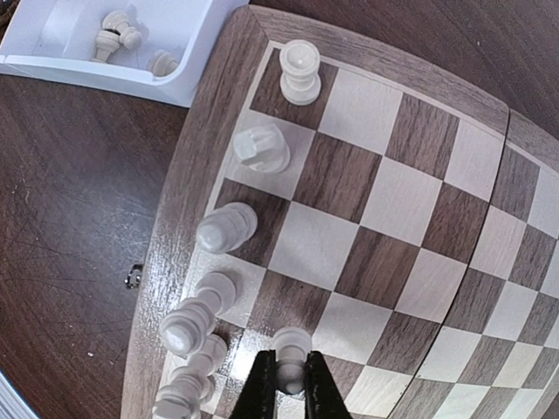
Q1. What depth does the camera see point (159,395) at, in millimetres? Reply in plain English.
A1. From the viewpoint of this photo, point (159,395) is 83 millimetres away.

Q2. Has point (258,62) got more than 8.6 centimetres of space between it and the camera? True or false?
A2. True.

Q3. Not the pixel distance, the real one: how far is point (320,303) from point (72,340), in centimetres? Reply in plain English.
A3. The direct distance between point (320,303) and point (72,340) works out to 18.1 centimetres.

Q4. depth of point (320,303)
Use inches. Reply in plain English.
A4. From where the picture was taken, point (320,303) is about 4.8 inches away.

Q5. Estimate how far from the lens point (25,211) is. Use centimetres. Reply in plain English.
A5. Point (25,211) is at a depth of 15.6 centimetres.

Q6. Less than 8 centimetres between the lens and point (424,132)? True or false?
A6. False.

